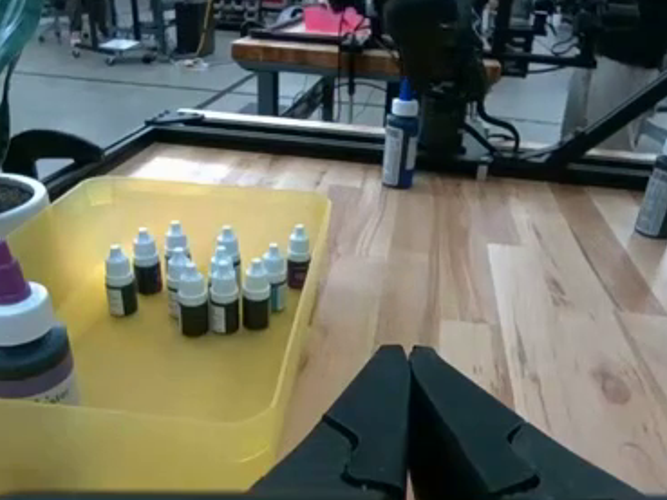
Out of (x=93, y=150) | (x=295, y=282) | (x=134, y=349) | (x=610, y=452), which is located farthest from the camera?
(x=93, y=150)

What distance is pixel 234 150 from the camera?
77.8 centimetres

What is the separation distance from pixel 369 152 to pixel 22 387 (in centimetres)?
57.6

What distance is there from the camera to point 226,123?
83.5cm

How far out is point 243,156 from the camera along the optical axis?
2.489 ft

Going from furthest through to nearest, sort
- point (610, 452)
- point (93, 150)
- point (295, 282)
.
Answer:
point (93, 150)
point (295, 282)
point (610, 452)

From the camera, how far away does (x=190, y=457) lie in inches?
8.84

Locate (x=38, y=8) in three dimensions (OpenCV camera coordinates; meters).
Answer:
(-0.216, -0.178, 0.446)

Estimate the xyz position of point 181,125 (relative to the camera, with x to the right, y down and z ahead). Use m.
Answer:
(-0.208, -0.170, 0.822)

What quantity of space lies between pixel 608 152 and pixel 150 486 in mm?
735

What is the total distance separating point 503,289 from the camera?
456 millimetres

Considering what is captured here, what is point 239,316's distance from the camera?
0.40 m

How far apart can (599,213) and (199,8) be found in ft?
13.74

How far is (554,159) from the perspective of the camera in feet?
2.33

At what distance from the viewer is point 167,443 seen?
0.22 meters

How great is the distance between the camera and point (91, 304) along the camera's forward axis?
412 mm

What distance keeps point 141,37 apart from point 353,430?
4.87 meters

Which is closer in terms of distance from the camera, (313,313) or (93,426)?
(93,426)

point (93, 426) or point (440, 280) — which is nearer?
point (93, 426)

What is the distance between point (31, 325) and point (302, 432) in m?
0.14

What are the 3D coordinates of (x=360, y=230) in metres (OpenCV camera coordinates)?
(0.026, -0.018, 0.546)

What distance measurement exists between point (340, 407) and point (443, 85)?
2.123 ft

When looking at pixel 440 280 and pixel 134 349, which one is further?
pixel 440 280
